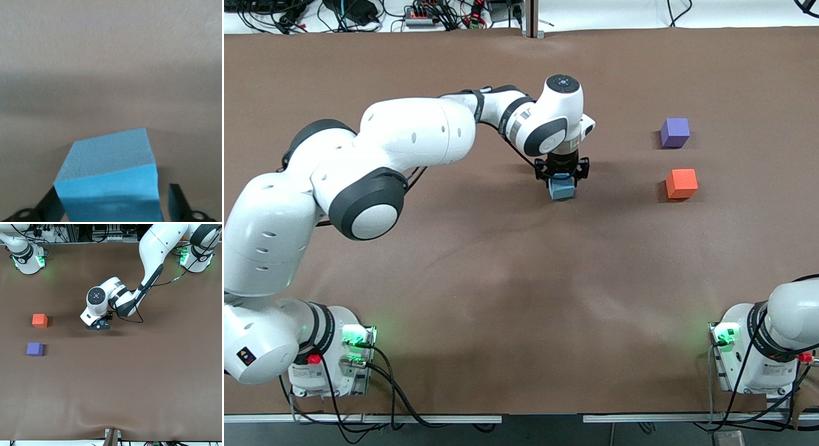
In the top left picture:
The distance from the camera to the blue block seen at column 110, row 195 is 4.6 in.
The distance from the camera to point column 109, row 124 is 6.3 in.
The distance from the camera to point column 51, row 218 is 5.1 in.
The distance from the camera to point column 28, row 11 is 5.5 in.
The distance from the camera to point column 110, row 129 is 6.4 in.
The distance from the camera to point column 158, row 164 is 6.6 in.
